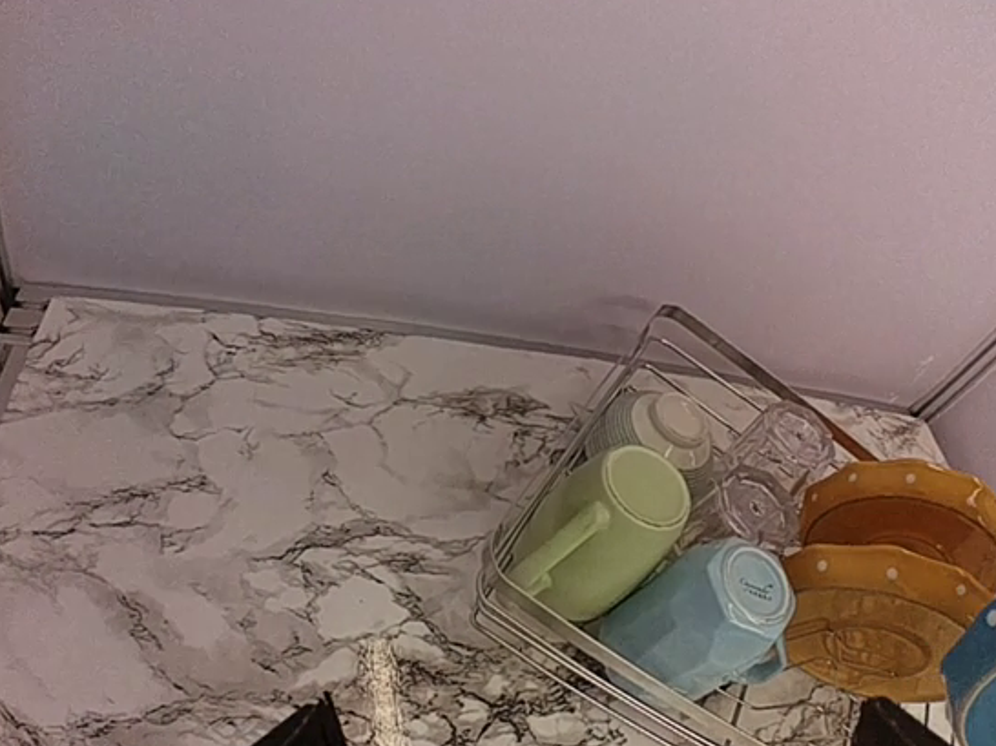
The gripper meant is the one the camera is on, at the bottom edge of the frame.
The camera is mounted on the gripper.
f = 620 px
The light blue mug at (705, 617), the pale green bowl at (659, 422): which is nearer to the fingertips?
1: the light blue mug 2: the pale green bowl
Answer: 1
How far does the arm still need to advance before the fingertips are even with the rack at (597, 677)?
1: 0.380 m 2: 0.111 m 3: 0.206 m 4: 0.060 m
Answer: 3
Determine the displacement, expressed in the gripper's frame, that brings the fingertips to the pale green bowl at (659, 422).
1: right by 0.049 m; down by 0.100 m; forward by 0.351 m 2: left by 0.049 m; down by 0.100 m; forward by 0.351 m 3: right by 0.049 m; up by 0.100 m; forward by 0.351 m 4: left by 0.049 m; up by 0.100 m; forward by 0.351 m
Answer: 1
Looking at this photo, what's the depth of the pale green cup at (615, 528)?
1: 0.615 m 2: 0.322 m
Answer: 2
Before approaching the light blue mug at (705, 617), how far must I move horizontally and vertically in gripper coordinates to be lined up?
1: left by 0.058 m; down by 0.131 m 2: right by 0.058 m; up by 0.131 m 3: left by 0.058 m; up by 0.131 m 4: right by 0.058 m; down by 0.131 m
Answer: 4
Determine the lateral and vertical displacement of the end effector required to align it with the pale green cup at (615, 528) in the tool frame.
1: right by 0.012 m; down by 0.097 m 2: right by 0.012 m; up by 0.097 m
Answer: 1
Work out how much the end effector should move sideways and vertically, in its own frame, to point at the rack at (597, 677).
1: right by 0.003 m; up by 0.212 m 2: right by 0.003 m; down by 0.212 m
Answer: 2
